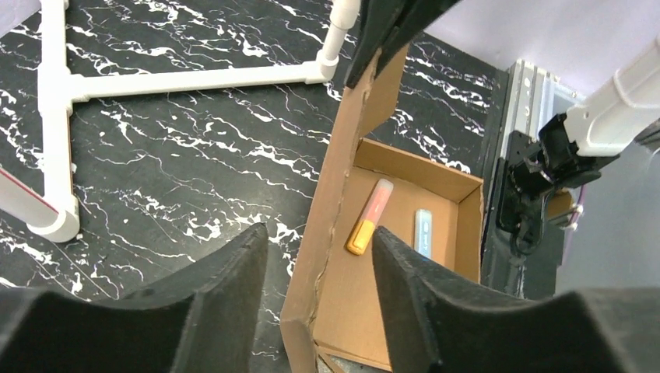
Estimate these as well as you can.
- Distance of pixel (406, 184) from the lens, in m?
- 0.502 m.
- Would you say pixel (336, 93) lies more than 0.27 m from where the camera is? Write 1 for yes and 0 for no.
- 1
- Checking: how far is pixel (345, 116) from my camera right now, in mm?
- 207 mm.
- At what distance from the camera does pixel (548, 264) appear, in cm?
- 50.4 cm.
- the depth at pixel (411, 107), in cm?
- 57.1 cm.
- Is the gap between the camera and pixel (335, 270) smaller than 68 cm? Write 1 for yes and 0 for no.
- 1
